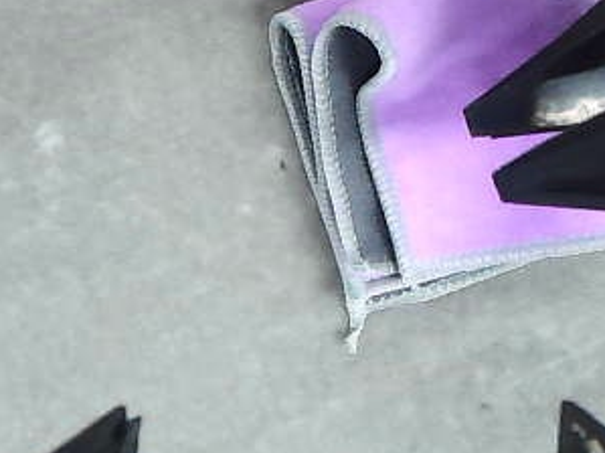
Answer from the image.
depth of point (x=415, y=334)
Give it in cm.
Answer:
Around 35 centimetres.
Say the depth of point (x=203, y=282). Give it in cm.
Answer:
About 32 centimetres.
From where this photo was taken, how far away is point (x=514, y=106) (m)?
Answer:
It's about 0.26 metres away.
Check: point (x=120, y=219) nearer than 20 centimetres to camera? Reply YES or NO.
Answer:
NO
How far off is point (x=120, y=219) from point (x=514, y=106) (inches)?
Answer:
Just about 5 inches.
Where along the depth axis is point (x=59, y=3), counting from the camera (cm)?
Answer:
Around 31 centimetres.
